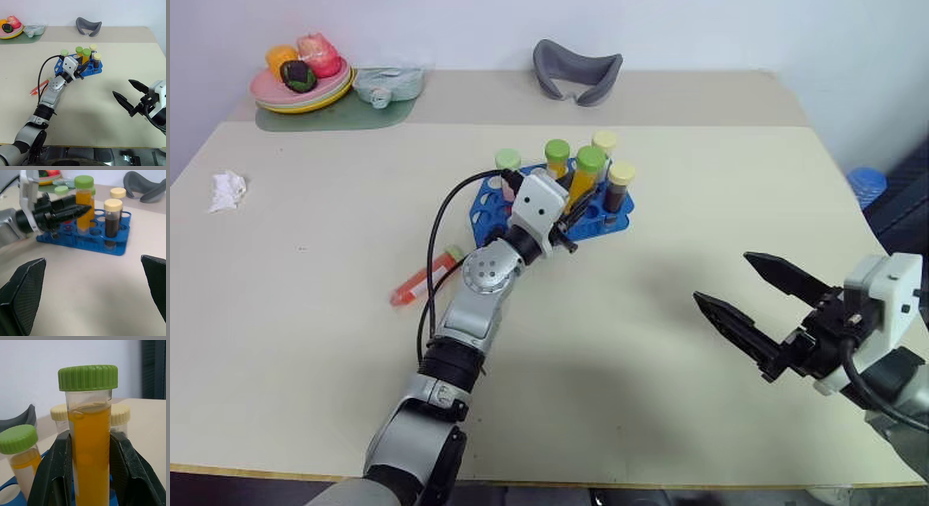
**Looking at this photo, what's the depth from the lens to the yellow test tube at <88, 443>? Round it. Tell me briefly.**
It's 8 cm away.

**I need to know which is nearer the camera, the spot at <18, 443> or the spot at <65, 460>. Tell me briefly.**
The spot at <65, 460> is nearer.

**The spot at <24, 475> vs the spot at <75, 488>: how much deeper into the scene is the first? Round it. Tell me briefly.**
By about 3 cm.

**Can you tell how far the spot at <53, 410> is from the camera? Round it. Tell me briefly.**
Looks like 17 cm.

